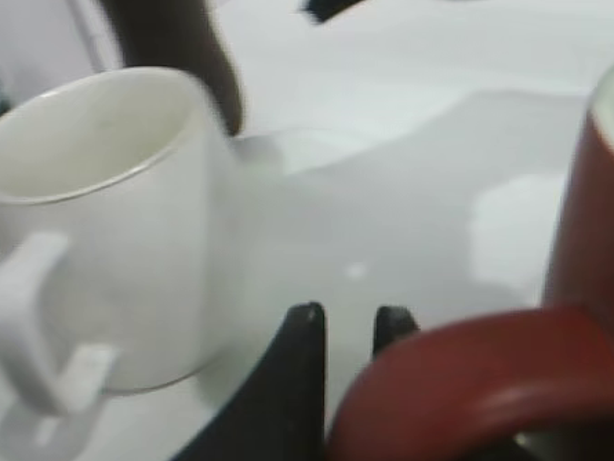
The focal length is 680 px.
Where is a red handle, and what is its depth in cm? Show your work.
Position in the image: (484, 383)
Edge pixels: (327, 458), (613, 335)
Apparent size = √((613 - 327)² + (458 - 335)²) = 311 px
True size ≈ 3.4 cm
Depth = focal length · true size / apparent size = 680 · 3.4 / 311 = 7.4 cm
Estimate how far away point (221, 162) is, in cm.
22.6
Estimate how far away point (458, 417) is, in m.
0.07
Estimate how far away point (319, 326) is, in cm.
10.7
